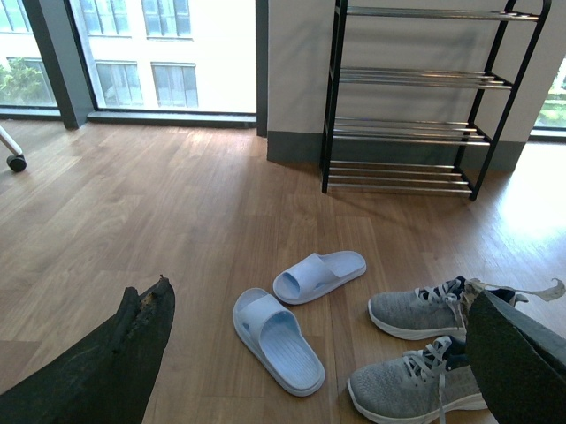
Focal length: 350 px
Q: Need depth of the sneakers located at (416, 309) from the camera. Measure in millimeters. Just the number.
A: 681
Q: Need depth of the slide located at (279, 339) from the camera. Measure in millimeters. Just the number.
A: 646
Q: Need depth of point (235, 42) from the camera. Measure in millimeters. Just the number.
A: 1571
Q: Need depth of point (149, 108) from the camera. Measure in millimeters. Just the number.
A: 1747
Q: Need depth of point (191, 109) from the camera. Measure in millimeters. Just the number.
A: 1739
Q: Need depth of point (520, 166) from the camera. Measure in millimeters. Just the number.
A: 1360
